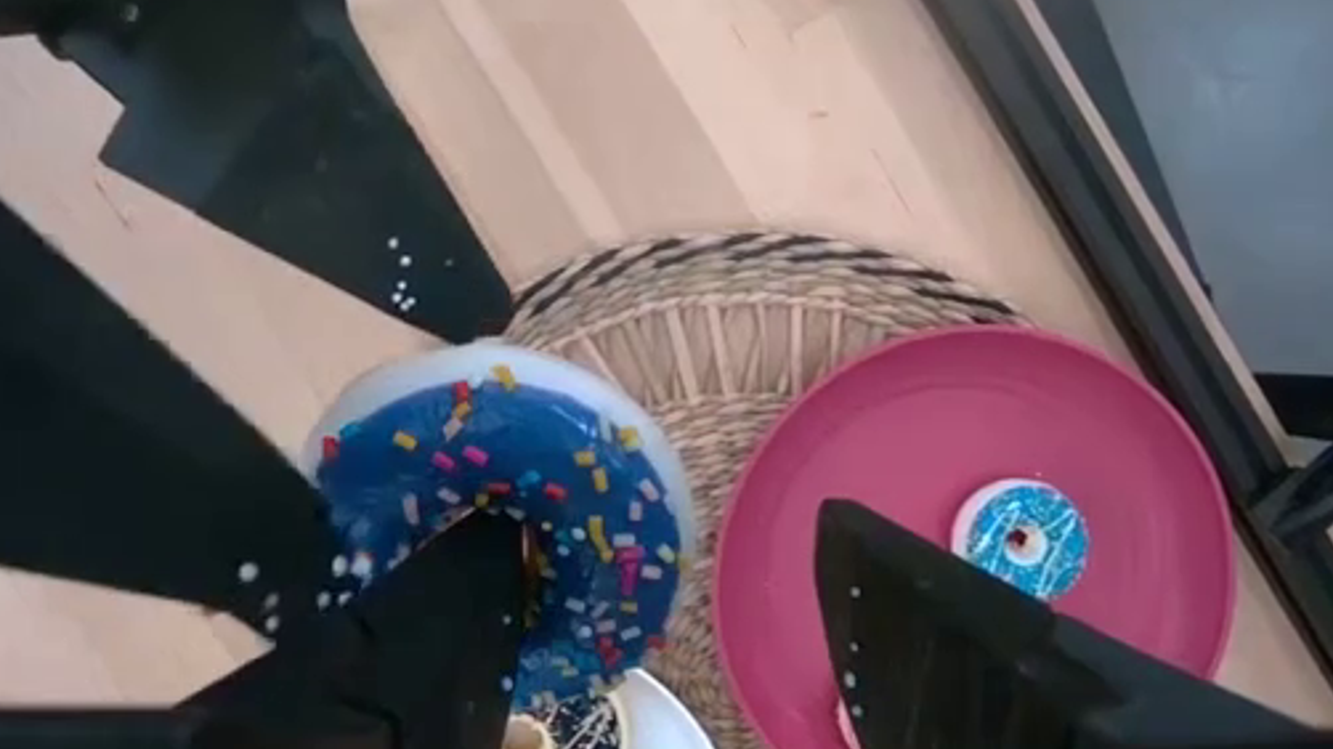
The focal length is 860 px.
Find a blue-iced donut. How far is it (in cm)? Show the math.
Position in the image: (473, 428)
Edges: (325, 420), (670, 602)
Size in pixels = sqrt((670 - 325)**2 + (602 - 420)**2) = 390 px
Actual size ~ 4.5 cm
Distance = focal length * actual size / size in pixels = 860 * 4.5 / 390 = 9.9 cm
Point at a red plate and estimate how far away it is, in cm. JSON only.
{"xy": [975, 405], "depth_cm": 32.9}
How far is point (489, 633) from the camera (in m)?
0.085
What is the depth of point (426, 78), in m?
0.340
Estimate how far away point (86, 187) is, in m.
0.344
